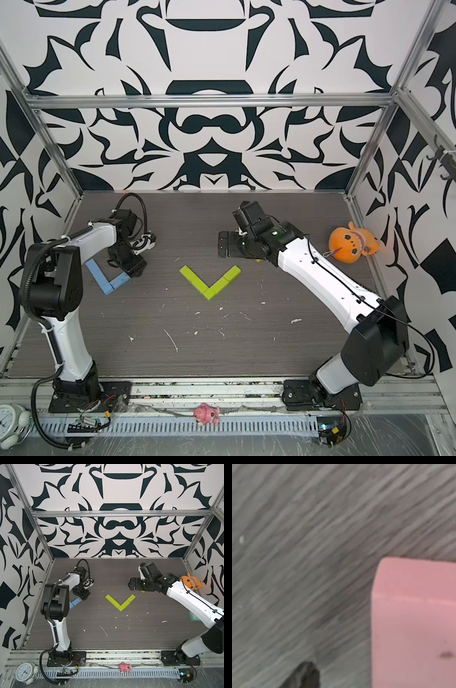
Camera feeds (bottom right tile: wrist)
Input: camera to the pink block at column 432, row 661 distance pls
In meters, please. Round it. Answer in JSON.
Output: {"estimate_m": 0.07}
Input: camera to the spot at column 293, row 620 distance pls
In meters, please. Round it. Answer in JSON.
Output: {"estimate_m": 0.10}
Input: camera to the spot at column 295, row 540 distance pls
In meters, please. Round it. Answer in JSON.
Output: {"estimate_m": 0.08}
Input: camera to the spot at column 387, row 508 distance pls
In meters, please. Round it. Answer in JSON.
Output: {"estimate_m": 0.07}
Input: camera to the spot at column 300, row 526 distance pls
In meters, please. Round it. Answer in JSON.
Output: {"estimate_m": 0.08}
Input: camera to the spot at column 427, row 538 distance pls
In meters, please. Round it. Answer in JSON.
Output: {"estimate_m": 0.07}
